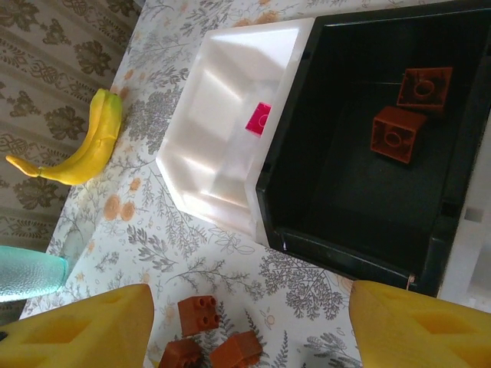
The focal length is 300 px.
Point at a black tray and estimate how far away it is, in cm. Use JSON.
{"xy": [365, 215], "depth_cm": 24.1}
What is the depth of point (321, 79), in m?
0.233
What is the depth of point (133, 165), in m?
0.440
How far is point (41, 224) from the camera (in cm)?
57.5
